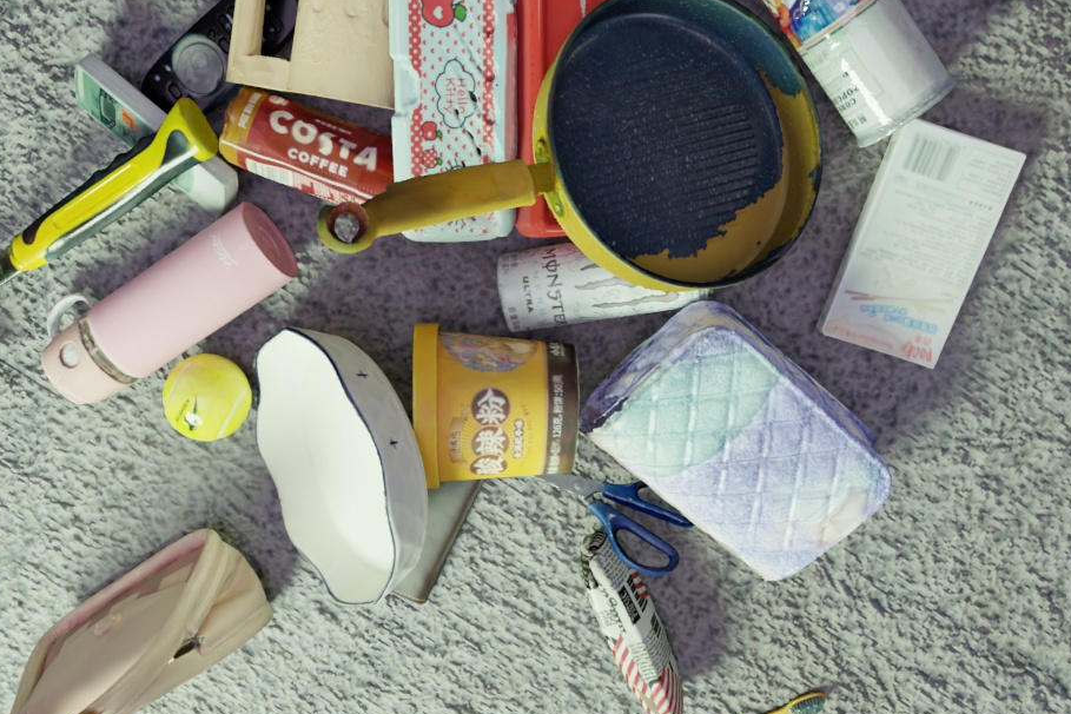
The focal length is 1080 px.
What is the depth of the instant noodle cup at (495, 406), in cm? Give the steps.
Edges: (412, 406), (579, 406)
Real size ≈ 11.9 cm
Size in the image = 579 - 412 = 167 px
Distance from the camera = focal length × real size / size in the image = 1080 × 11.9 / 167 = 77.0 cm
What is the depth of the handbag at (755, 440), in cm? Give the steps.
Edges: (635, 349), (850, 534)
Real size ≈ 20.1 cm
Size in the image = √((850 - 635)² + (534 - 349)²) = 284 px
Distance from the camera = focal length × real size / size in the image = 1080 × 20.1 / 284 = 76.4 cm
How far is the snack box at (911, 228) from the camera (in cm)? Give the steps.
Edges: (963, 134), (875, 351)
Real size ≈ 16.2 cm
Size in the image = √((963 - 875)² + (351 - 134)²) = 234 px
Distance from the camera = focal length × real size / size in the image = 1080 × 16.2 / 234 = 74.8 cm
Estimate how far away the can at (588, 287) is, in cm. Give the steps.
Edges: (505, 320), (708, 291)
Real size ≈ 14.5 cm
Size in the image = √((708 - 505)² + (320 - 291)²) = 205 px
Distance from the camera = focal length × real size / size in the image = 1080 × 14.5 / 205 = 76.4 cm
